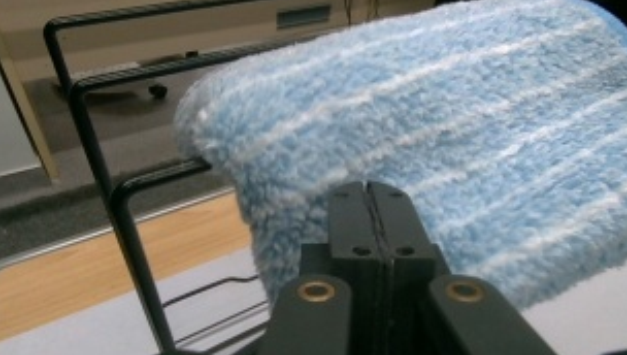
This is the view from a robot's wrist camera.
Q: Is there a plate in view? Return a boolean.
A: False
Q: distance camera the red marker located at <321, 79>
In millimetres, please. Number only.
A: Not in the image
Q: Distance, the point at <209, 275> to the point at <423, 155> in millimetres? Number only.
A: 335
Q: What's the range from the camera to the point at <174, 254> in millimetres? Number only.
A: 441
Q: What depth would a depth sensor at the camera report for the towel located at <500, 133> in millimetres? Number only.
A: 130
